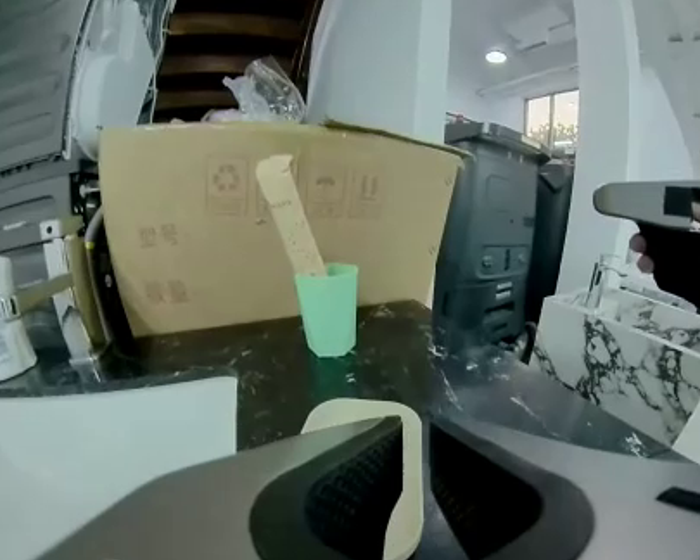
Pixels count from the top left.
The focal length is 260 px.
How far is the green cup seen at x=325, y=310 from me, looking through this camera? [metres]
The camera is 0.271 metres from the green cup seen at x=325, y=310.
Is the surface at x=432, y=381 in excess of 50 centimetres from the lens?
no
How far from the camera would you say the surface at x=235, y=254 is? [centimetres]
Close to 33.9 centimetres.
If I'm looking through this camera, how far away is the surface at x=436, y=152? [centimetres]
Maybe 36.1 centimetres.
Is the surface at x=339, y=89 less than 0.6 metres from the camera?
no
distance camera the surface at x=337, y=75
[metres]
1.142 metres, roughly.
